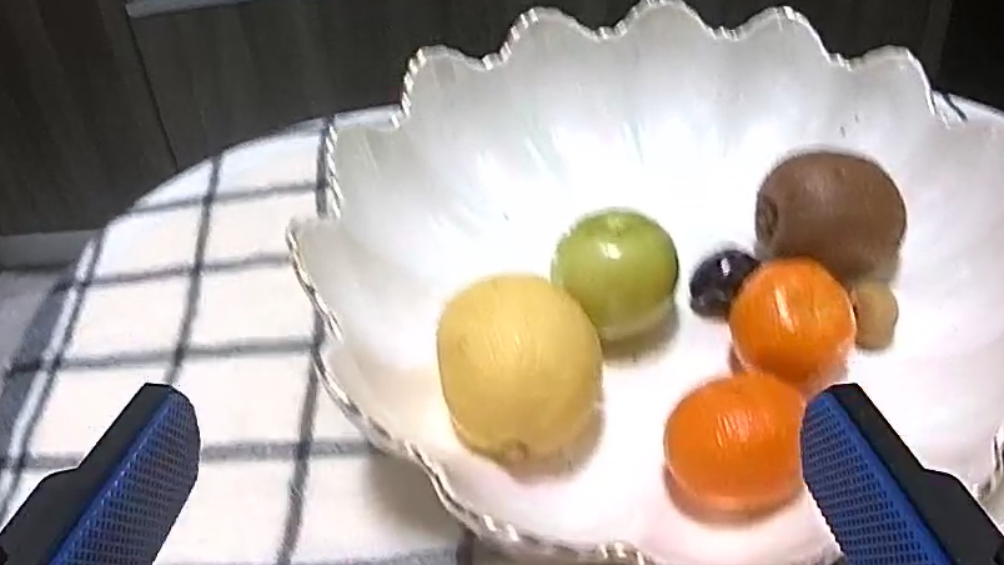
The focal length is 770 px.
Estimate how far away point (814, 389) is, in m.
0.245
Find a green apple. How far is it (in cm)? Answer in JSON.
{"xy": [616, 271], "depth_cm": 26.7}
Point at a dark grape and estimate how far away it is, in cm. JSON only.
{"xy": [722, 280], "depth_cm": 28.6}
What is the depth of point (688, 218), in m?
0.348
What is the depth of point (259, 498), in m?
0.247
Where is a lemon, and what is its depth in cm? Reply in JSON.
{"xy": [518, 368], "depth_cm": 22.6}
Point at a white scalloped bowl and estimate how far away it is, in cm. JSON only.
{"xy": [634, 103], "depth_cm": 37.5}
